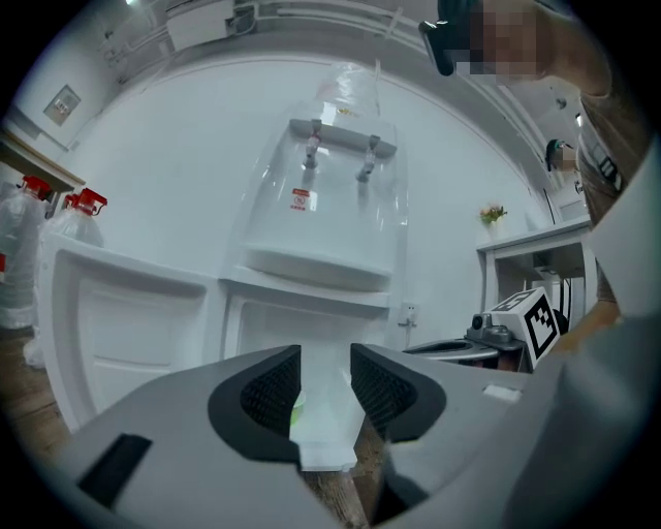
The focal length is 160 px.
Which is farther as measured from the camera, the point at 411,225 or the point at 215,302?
the point at 411,225

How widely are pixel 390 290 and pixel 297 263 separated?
0.503 ft

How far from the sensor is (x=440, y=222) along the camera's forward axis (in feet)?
2.100

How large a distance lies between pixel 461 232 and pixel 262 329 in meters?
0.962

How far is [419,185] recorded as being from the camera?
65.0cm

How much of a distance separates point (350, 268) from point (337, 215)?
0.123m

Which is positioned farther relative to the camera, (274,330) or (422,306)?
(422,306)

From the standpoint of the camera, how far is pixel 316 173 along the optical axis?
0.284 m

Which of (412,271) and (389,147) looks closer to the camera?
(389,147)

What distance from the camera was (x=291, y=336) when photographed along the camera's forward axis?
1.291 ft

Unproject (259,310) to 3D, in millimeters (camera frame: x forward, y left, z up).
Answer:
(379, 185, -120)

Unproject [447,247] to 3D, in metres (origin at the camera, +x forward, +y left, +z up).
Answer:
(0.627, -0.548, 0.081)

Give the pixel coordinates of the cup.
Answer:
(298, 413)

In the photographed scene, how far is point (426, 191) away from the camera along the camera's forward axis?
652 millimetres

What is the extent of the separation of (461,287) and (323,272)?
76.1cm

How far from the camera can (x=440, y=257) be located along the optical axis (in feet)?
2.000

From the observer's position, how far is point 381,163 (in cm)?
31.2

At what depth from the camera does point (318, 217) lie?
0.888 feet
